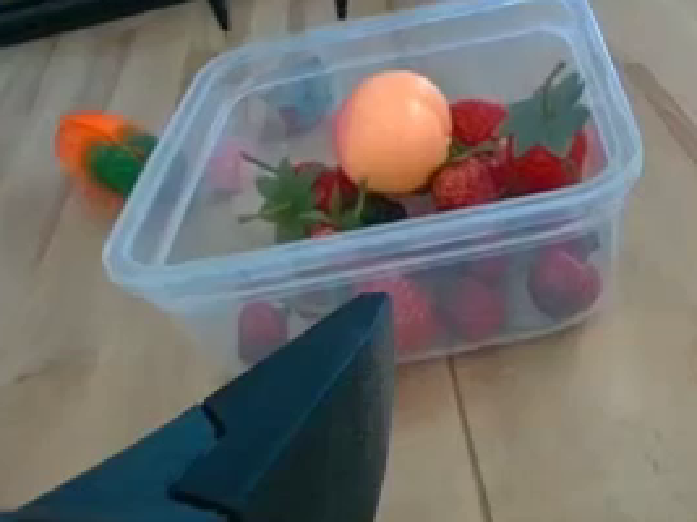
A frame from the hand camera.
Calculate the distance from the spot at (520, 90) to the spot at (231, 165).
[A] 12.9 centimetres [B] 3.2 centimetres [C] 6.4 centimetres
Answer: A
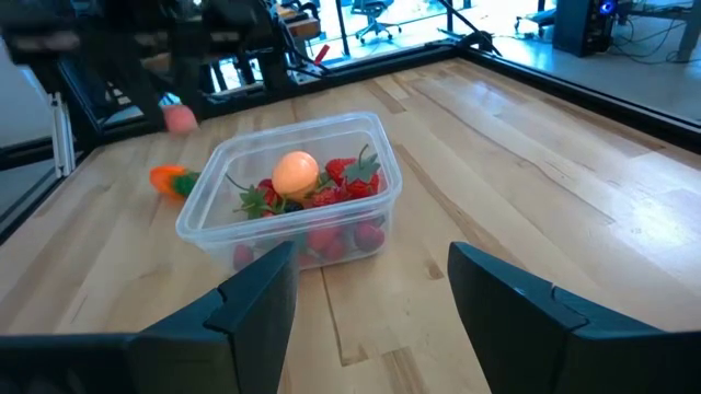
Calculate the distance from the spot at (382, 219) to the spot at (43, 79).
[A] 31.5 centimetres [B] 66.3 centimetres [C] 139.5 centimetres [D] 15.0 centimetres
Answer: B
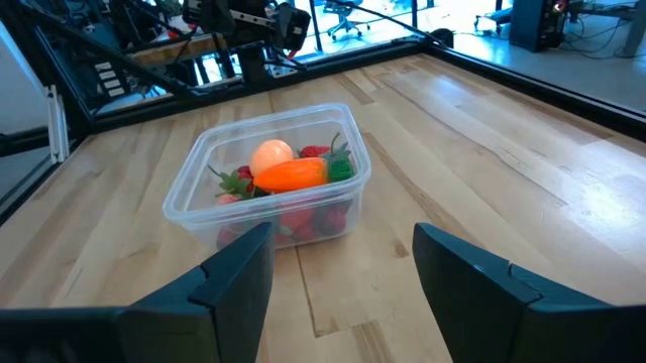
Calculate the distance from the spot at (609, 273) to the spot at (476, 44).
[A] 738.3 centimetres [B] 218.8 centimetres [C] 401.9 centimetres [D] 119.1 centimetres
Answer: C
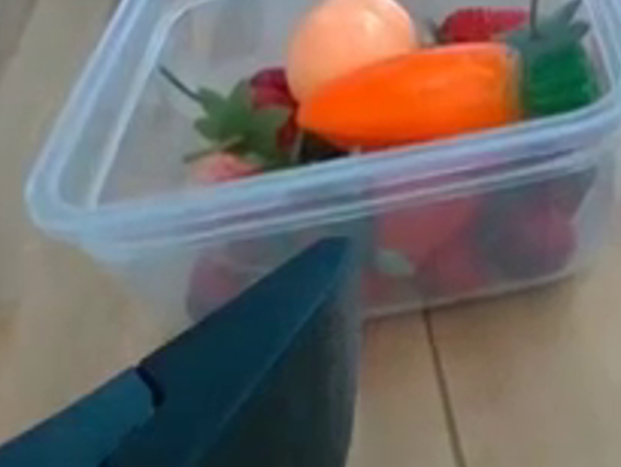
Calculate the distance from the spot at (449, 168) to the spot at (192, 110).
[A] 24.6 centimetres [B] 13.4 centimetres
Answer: B
